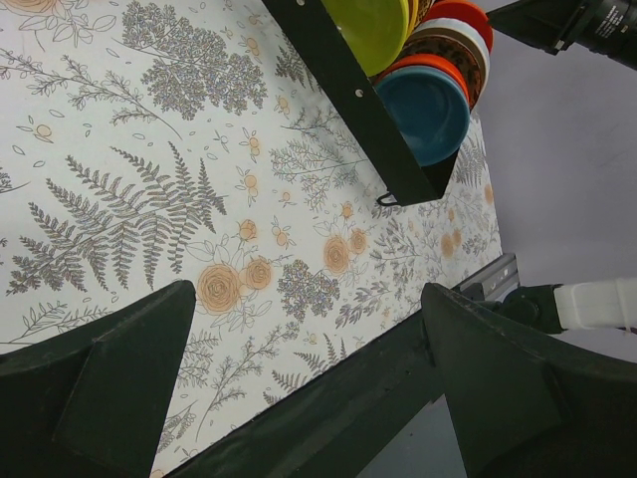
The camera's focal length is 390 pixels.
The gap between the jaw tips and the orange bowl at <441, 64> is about 0.350 metres.
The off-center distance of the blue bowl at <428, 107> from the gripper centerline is 0.130 metres to the right.
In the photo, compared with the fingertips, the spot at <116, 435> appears lower.
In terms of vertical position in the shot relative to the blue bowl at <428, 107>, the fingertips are further down.
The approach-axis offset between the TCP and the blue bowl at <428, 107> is 0.312 metres.
